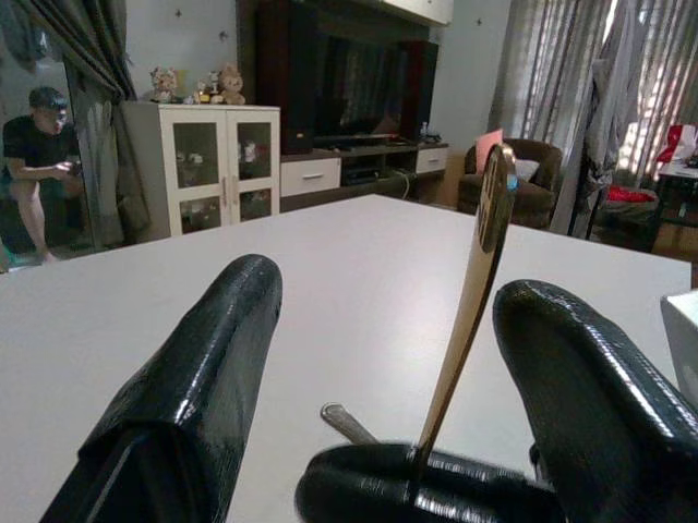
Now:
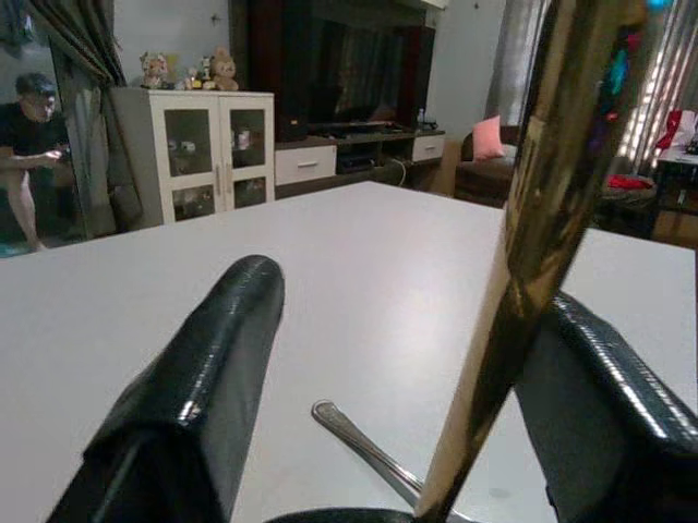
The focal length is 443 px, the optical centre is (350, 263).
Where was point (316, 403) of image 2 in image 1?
[325, 405]
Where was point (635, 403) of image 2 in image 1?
on the gripper
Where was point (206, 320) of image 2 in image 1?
on the gripper
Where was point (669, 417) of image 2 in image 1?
on the gripper
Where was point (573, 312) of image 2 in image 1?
on the gripper
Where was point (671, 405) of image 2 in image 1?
on the gripper
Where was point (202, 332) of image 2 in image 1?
on the gripper
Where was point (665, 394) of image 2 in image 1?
on the gripper
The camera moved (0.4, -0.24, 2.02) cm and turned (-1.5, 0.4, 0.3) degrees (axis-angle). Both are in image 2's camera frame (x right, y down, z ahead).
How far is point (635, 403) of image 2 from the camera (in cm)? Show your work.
In image 1: it moves with the camera, so can't triangulate
Depth by eye ≈ 6.2 cm
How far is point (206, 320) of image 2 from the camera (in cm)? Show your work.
In image 1: it moves with the camera, so can't triangulate
Depth by eye ≈ 7.3 cm
